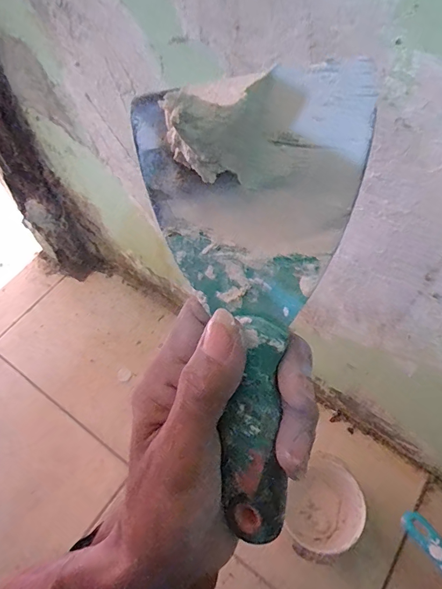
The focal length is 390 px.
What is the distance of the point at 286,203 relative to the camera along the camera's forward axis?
0.481 feet

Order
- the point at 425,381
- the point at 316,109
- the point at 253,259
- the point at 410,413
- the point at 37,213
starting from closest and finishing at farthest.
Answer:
the point at 316,109
the point at 253,259
the point at 425,381
the point at 410,413
the point at 37,213

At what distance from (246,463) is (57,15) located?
0.426m

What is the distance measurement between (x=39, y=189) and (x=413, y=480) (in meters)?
0.819

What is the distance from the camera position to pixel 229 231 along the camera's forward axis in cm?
15.7

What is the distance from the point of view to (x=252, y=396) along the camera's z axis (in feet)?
0.537

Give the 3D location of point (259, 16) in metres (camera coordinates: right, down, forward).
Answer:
(0.025, -0.182, 0.255)

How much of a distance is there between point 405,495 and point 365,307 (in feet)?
1.292

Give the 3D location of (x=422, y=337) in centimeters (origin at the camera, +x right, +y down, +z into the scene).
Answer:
(20.3, 4.4, 39.4)

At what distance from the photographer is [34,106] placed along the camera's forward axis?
1.745 ft

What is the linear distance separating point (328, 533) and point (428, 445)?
200mm

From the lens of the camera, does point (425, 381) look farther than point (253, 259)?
Yes

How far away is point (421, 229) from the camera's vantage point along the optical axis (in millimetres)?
297

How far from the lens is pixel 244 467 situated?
0.168m

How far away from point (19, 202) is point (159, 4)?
1.888 ft

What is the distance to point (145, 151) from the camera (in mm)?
162

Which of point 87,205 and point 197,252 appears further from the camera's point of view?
point 87,205

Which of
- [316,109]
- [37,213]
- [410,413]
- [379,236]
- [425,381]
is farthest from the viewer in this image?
[37,213]

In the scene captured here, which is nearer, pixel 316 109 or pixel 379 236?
pixel 316 109

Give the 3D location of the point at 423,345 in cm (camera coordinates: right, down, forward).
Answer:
(21.0, 5.3, 40.2)

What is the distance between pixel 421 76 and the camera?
224 millimetres

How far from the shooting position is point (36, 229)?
0.804 m

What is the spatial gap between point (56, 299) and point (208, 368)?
0.789 meters
